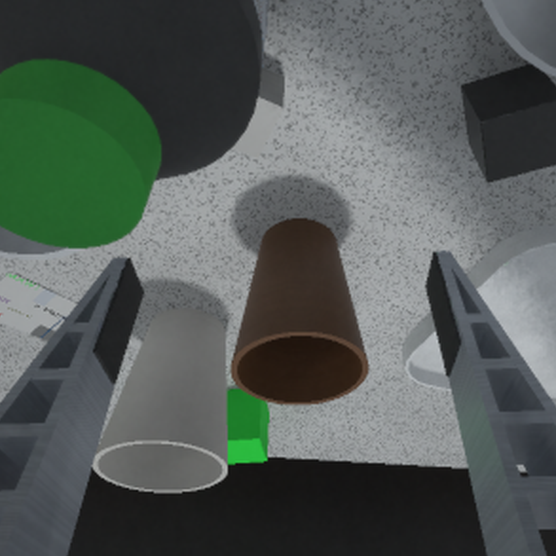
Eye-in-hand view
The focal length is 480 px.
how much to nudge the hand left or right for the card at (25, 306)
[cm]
left by 18.0 centimetres
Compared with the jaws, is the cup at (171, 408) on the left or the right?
left
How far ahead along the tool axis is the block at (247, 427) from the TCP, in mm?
around 66 millimetres
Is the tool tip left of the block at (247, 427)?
no
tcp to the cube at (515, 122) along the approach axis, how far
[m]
around 0.068 metres
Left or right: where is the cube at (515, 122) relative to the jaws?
right
